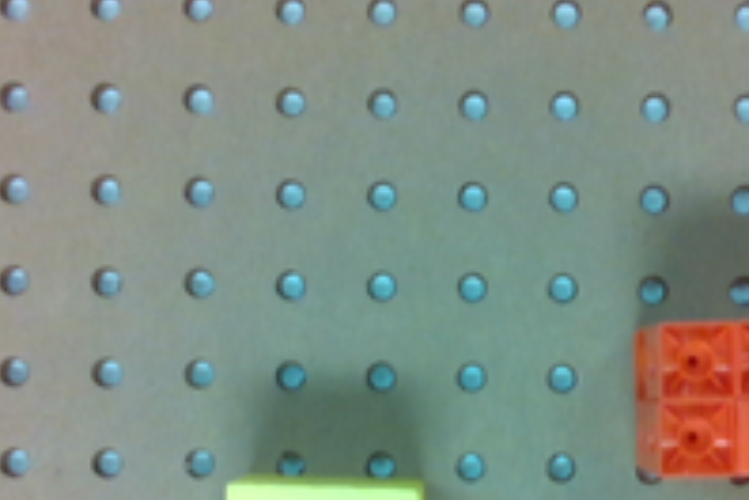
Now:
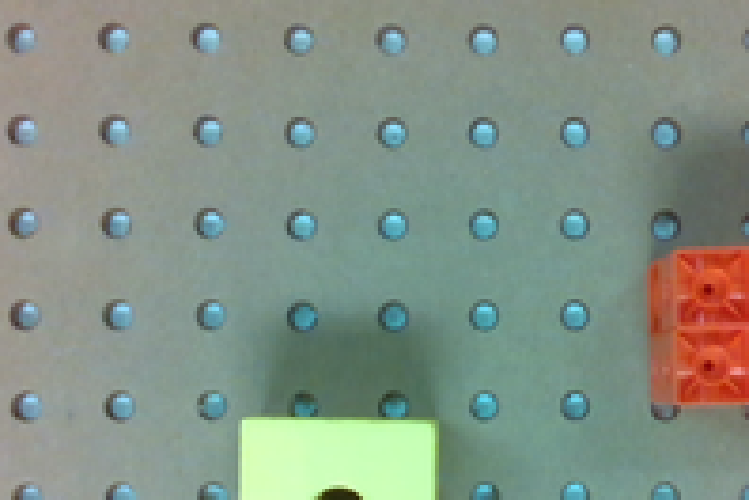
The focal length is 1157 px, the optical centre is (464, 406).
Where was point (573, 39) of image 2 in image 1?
[563, 105]
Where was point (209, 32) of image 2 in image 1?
[201, 93]
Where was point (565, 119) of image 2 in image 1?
[554, 184]
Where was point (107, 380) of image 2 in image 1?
[95, 437]
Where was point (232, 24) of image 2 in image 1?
[224, 86]
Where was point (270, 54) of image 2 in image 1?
[262, 117]
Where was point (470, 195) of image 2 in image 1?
[459, 257]
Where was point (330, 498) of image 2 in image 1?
out of view
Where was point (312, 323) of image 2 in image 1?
[300, 383]
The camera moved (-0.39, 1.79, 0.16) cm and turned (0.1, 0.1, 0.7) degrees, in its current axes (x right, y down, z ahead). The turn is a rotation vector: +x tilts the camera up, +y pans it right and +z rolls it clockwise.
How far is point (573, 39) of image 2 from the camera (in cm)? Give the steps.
Same point in image 1: (563, 105)
Lens distortion: small
Without the rotation = (563, 105) rotated by (-0.1, -0.1, -0.7) degrees = (557, 106)
Parallax in y = 106 - 39 = 67 px
Pixels from centre = 106 - 406 = -300 px
Depth = (focal length · move down - pixels from centre · move ahead) / parallax = (1157 · 1.79 - (-300) · 0.16) / 67 = (2071.03 - (-48)) / 67 = 2119.03 / 67 = 31.6 cm
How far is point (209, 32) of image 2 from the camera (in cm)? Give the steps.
Same point in image 1: (201, 93)
Lens distortion: small
Without the rotation = (201, 93) rotated by (-0.1, -0.1, -0.7) degrees = (195, 98)
Parallax in y = 98 - 32 = 66 px
Pixels from centre = 98 - 406 = -308 px
Depth = (focal length · move down - pixels from centre · move ahead) / parallax = (1157 · 1.79 - (-308) · 0.16) / 66 = (2071.03 - (-49.28)) / 66 = 2120.31 / 66 = 32.1 cm
